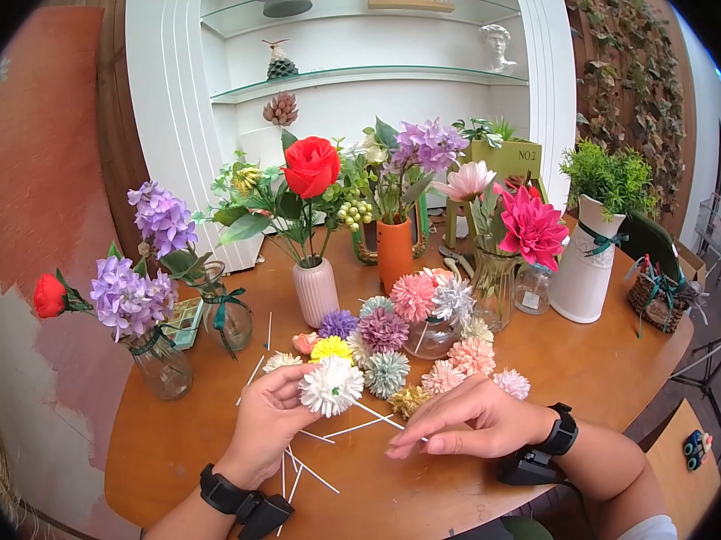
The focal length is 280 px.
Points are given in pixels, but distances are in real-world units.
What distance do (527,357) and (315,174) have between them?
38.7cm

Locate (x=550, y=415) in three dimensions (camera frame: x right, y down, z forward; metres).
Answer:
(0.182, 0.135, 0.189)

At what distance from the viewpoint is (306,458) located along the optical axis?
0.876 feet

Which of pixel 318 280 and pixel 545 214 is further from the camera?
pixel 318 280

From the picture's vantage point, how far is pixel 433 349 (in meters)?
0.372

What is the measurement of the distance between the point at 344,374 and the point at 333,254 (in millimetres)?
377

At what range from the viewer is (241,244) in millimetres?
592

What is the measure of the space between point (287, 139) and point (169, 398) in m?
0.421

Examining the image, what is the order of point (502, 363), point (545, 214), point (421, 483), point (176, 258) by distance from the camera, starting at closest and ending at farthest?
1. point (421, 483)
2. point (545, 214)
3. point (176, 258)
4. point (502, 363)

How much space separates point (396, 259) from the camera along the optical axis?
18.69 inches

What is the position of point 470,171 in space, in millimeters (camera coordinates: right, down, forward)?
(146, -131, 332)

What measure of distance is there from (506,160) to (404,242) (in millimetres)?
281

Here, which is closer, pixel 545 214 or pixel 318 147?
pixel 318 147

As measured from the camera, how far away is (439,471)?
0.782 feet

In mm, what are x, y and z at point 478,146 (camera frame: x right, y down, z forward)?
(223, -235, 451)

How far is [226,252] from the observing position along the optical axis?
593 mm

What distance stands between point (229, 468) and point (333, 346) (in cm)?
21.1

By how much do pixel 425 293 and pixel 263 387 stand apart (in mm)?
222

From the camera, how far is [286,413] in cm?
23.3

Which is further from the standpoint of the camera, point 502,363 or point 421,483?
point 502,363

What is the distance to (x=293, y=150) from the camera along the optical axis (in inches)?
9.24

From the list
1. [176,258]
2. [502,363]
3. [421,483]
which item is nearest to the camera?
[421,483]

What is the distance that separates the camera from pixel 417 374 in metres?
0.360
